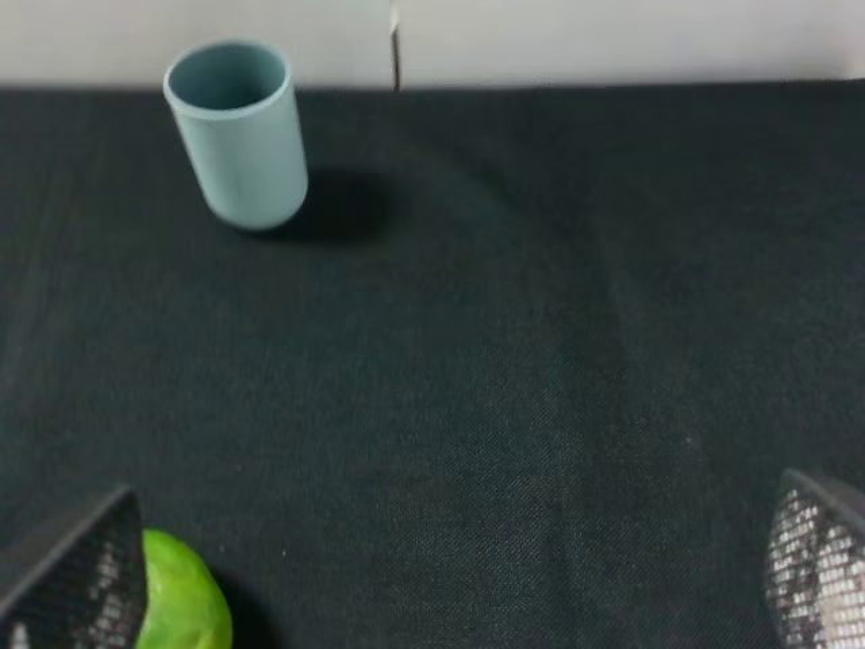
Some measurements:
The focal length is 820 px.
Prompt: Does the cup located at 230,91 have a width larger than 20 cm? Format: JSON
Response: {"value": false}

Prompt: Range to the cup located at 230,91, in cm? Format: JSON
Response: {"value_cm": 51.7}

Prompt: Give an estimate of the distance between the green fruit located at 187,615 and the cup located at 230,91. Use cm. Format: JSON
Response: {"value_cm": 32.1}

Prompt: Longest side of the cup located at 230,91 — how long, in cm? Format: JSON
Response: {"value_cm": 11.4}

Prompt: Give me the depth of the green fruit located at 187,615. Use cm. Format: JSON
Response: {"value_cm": 33.8}

